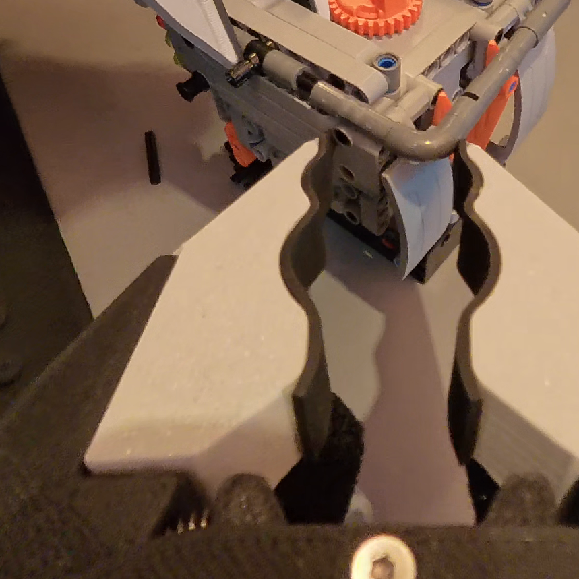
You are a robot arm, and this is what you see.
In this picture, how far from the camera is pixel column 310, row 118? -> 5.8 inches
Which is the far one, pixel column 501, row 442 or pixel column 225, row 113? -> Pixel column 225, row 113
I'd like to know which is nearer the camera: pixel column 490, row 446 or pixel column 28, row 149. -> Pixel column 490, row 446
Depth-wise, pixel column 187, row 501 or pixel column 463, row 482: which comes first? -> Pixel column 187, row 501
